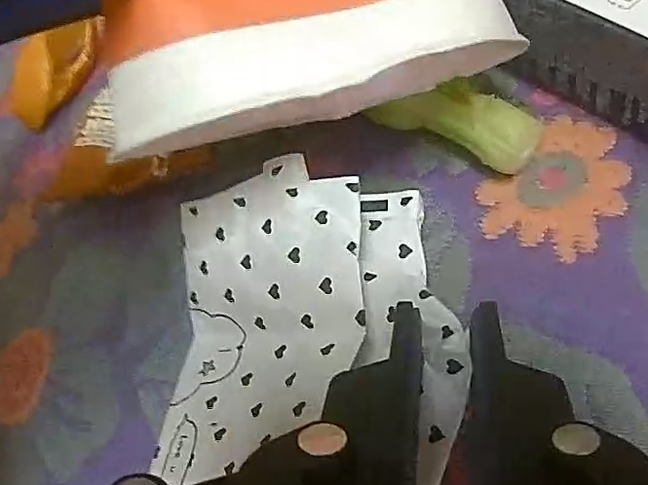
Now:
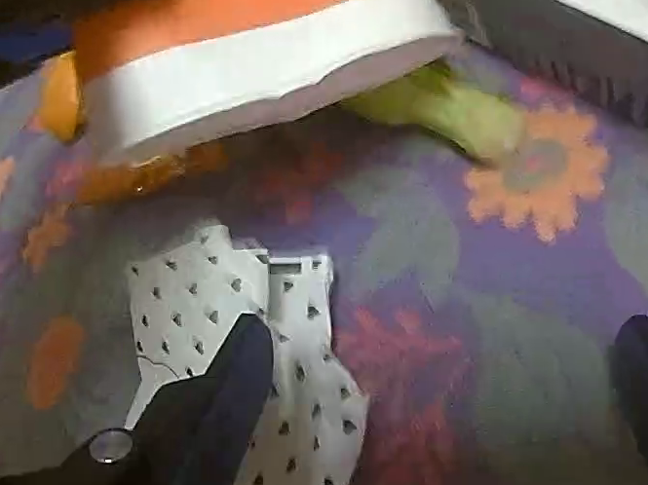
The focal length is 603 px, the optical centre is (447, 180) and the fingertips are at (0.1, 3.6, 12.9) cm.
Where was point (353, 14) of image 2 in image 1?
[411, 9]
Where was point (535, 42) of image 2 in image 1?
[555, 51]
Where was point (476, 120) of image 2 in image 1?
[498, 130]
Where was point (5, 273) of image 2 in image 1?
out of view
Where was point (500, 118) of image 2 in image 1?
[524, 129]
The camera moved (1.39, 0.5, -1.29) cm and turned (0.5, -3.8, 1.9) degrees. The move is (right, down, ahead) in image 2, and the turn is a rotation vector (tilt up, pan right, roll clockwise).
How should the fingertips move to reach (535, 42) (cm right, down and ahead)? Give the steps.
Same point in image 1: (555, 51)
Lens distortion: small
Without the rotation = (555, 51) rotated by (-0.5, 3.8, -1.9) degrees = (592, 51)
Disparity in x = 592 - 535 = 57 px
Pixels from centre = 592 - 447 = 145 px
Depth = (focal length * move right - pixels from centre * move ahead) / disparity = (603 * 1.39 - 145 * (-1.29)) / 57 = (838.17 - (-187.05)) / 57 = 1025.22 / 57 = 18.0 cm
Right of the camera = (x - centre x) * depth / focal length = (535 - 447) * 18.0 / 603 = 2.6 cm
Down from the camera = (y - centre y) * depth / focal length = (42 - 180) * 18.0 / 603 = -4.1 cm
From the fingertips = (right, down, depth) - fingertips = (2.6, -4.1, 18.0) - (0.1, 3.6, 12.9) = (2.5, -7.7, 5.1) cm
Between the fingers? no
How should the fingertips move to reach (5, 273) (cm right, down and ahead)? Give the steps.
Same point in image 1: out of view, so can't triangulate
Depth by eye ~ 22.0 cm
Right of the camera ~ -20.4 cm
Down from the camera ~ 4.3 cm
From the fingertips = (right, down, depth) - fingertips = (-20.4, 4.3, 22.0) - (0.1, 3.6, 12.9) = (-20.5, 0.7, 9.1) cm
Between the fingers? no
